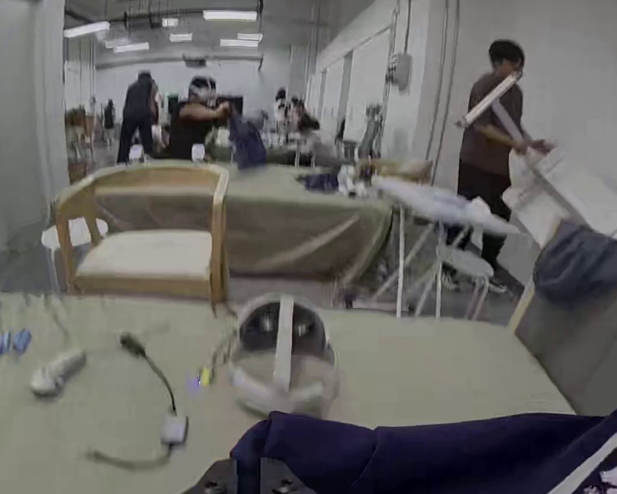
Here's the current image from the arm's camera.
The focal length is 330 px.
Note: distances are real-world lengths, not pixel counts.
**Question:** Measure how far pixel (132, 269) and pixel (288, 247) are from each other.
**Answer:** Looks like 3.4 feet.

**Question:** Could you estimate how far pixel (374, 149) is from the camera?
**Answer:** Maybe 12.8 feet.

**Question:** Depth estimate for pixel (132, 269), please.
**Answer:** Depth: 3.2 feet.

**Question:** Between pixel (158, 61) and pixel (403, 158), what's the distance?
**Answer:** Around 16.5 feet, point to point.

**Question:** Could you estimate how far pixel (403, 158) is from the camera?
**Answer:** Roughly 11.9 feet from the viewpoint.

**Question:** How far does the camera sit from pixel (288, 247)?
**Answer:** 6.2 feet or so.

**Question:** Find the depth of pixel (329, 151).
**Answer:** Roughly 13.2 feet.

